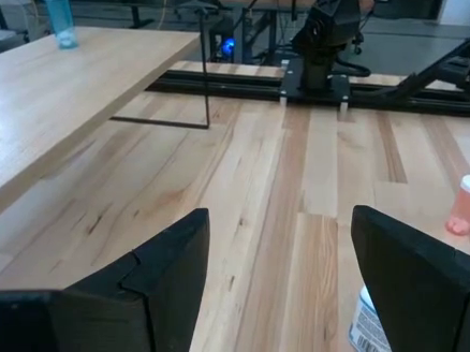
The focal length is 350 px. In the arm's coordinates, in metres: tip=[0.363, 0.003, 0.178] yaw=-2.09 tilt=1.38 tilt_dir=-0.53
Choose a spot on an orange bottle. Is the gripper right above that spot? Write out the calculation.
Orange bottle: pixel (469, 204)
Where the gripper would land: below the image
Error right in the image ≈ 0.211 m
Error up in the image ≈ 0.187 m
Image right, in the arm's axes = (cos(yaw), sin(yaw)) = (cos(-2.09), sin(-2.09)) = (-0.496, -0.868)
Image up, in the arm's axes = (-sin(yaw), cos(yaw)) = (0.868, -0.496)
Move = error right × image right + error up × image up = 0.211 × (-0.496, -0.868) + 0.187 × (0.868, -0.496) = (0.058, -0.276) m
Goal = tip + move = (0.363, 0.003) + (0.058, -0.276) = (0.421, -0.273) m
Distance to move = √(0.058² + (-0.276)²) = 0.282 m
Lined up (within 0.02 m)? 0.282 ≥ 0.02, so no
